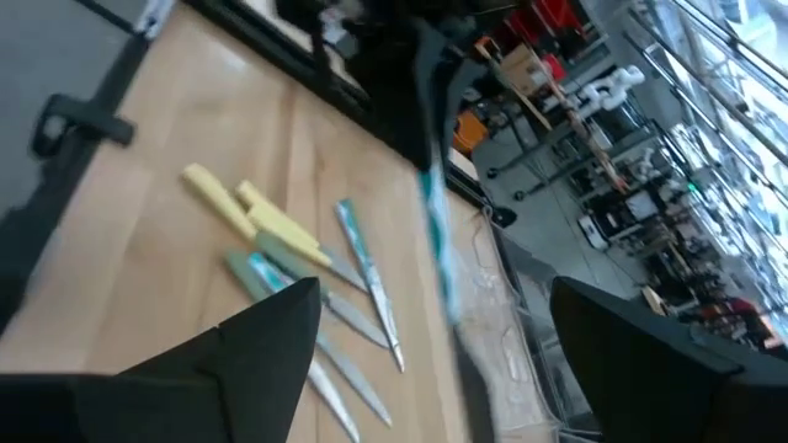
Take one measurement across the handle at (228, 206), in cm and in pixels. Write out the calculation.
True size: about 8.9 cm
Edges: (188, 166), (255, 233)
Size in pixels = sqrt((255 - 188)^2 + (233 - 166)^2) = 95 px
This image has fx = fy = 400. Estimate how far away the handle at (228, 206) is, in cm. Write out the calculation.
Distance = focal length * true size / size in pixels = 400 * 8.9 / 95 = 37.5 cm
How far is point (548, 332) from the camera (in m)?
0.752
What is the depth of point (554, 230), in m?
4.637
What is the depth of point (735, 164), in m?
4.364
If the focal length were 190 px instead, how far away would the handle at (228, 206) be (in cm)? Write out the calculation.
Distance = focal length * true size / size in pixels = 190 * 8.9 / 95 = 17.8 cm
